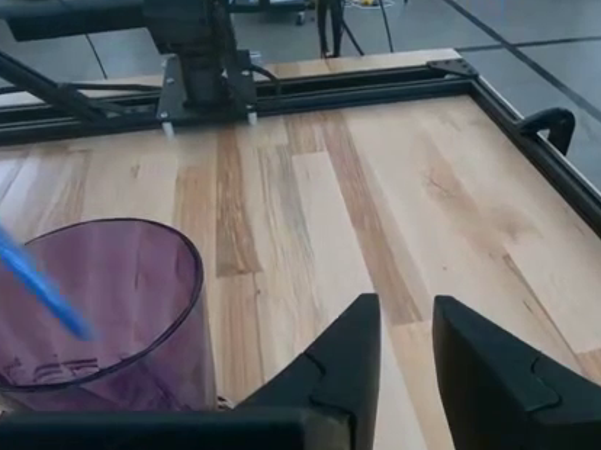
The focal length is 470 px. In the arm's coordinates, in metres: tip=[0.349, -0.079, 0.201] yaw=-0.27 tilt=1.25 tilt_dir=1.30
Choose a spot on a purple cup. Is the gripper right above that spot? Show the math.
Purple cup: at (124, 266)
Going straight down, the gripper lands: below the picture
Error right in the picture: about -0.125 m
Error up in the picture: about 0.091 m
Picture right, in the arm's axes = (cos(yaw), sin(yaw)) = (cos(-0.27), sin(-0.27)) = (0.964, -0.267)
Picture up, in the arm's axes = (-sin(yaw), cos(yaw)) = (0.267, 0.964)
Move = error right * picture right + error up * picture up = -0.125 * (0.964, -0.267) + 0.091 * (0.267, 0.964) = (-0.096, 0.121) m
New position = tip + move = (0.349, -0.079) + (-0.096, 0.121) = (0.253, 0.042) m
Length of the move = sqrt((-0.096)^2 + 0.121^2) = 0.154 m
Lined up (within 0.02 m)? 0.154 >= 0.02, so no
